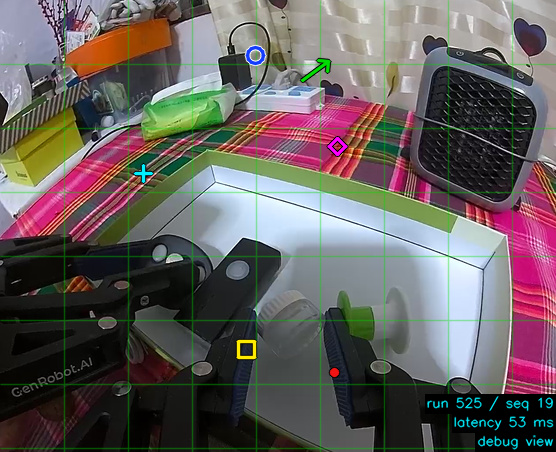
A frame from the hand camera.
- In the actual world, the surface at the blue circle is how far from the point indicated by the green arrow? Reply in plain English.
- They're about 13.9 centimetres apart.
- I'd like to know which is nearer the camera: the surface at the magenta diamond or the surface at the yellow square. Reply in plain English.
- The surface at the yellow square, by the look of it.
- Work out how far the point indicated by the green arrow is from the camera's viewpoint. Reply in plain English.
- Close to 40.0 centimetres.
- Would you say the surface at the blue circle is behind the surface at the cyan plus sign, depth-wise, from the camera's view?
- yep
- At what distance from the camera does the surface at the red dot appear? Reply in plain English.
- 8.6 centimetres, roughly.
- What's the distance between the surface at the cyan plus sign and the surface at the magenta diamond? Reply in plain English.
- They're about 22.3 centimetres apart.
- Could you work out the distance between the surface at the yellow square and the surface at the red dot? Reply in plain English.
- Looks like 3.3 centimetres.
